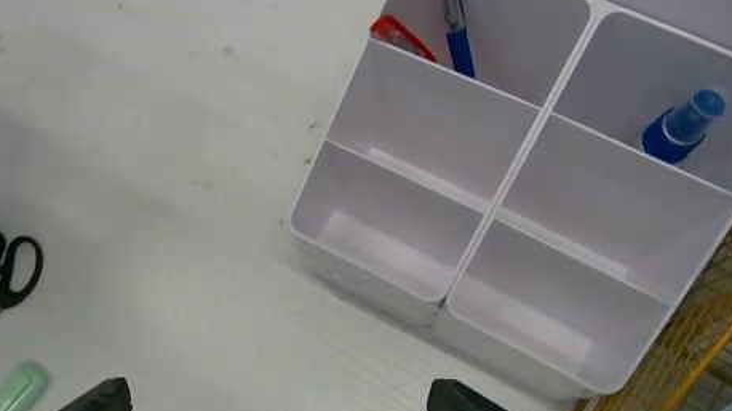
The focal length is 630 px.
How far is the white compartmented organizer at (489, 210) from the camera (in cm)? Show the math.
Physical span ≈ 19.2 cm
Edges: (347, 91), (710, 254)
Span in the image = √((710 - 347)² + (254 - 91)²) = 398 px
Distance from the camera = focal length × physical span / span in the image = 630 × 19.2 / 398 = 30.4 cm
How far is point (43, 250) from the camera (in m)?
0.43
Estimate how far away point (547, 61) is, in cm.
32.6
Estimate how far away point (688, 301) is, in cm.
29.9
